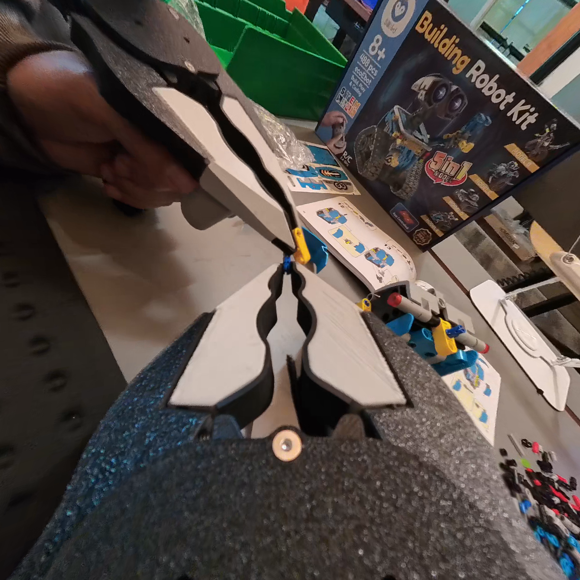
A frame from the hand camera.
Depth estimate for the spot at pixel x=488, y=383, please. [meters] 0.332 meters
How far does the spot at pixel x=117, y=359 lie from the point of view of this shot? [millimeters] 156 millimeters
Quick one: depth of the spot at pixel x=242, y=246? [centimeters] 25.5 centimeters
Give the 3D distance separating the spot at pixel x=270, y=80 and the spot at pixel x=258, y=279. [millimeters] 409 millimeters
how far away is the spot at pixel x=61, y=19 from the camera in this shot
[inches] 5.8 inches
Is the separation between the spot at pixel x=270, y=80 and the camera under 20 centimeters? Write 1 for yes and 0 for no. 0
